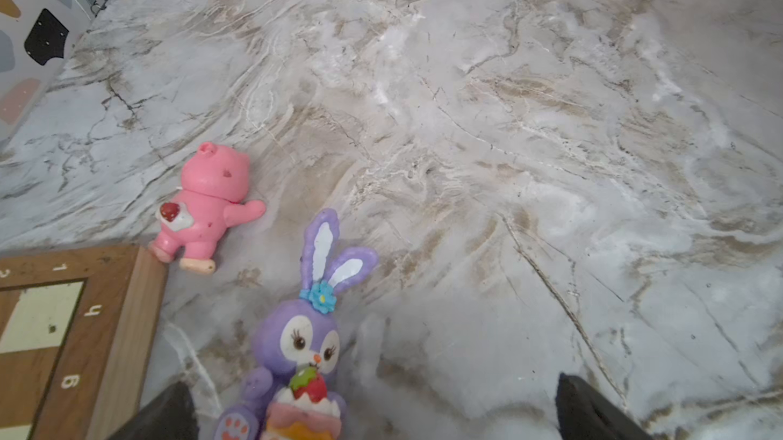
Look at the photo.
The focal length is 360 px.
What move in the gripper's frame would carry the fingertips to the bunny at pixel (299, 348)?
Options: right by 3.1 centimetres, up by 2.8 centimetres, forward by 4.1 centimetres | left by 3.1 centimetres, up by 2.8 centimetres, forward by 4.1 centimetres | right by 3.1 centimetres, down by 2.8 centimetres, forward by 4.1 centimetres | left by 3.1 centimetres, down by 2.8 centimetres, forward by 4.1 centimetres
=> left by 3.1 centimetres, down by 2.8 centimetres, forward by 4.1 centimetres
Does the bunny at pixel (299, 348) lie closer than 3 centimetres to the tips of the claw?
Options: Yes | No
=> No
